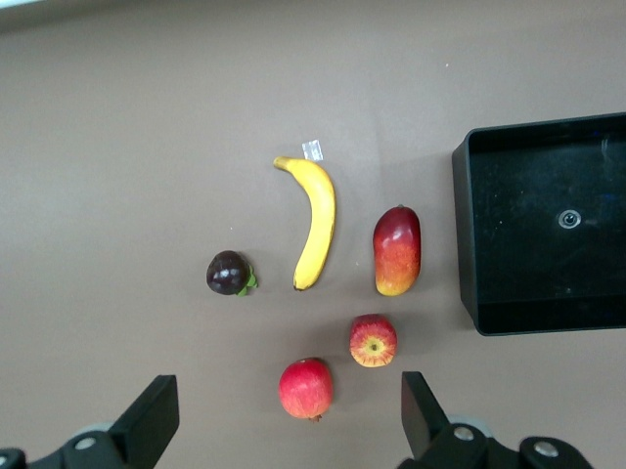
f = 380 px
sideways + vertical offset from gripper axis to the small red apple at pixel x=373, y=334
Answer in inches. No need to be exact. Go 3 in to the right and 4 in down.
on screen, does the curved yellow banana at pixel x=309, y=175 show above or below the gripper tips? In the image, the curved yellow banana at pixel x=309, y=175 is above the gripper tips.
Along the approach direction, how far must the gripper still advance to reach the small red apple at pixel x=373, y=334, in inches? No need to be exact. That'd be 13 in.
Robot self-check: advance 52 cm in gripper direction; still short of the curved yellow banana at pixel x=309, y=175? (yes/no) no
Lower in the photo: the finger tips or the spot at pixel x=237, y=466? The spot at pixel x=237, y=466 is lower in the photo.
